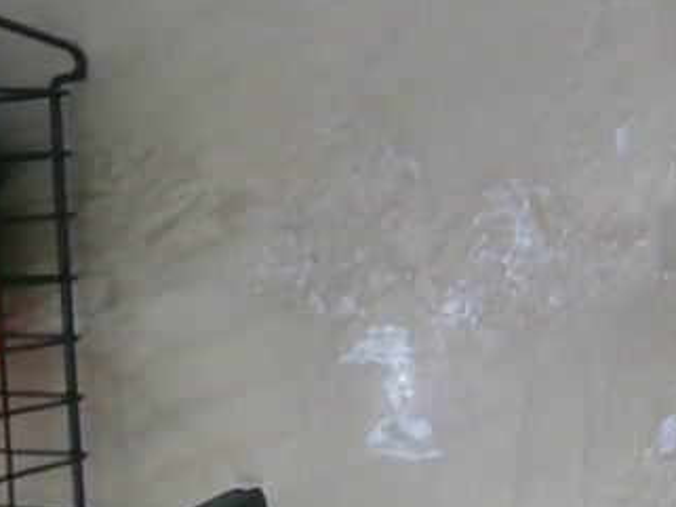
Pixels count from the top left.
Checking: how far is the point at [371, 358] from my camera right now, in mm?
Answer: Approximately 395 mm
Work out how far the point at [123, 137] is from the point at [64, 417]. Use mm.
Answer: Approximately 133 mm
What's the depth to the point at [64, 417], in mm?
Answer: Approximately 460 mm
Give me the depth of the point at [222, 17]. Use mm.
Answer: Approximately 419 mm
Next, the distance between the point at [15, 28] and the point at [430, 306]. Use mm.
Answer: Approximately 212 mm
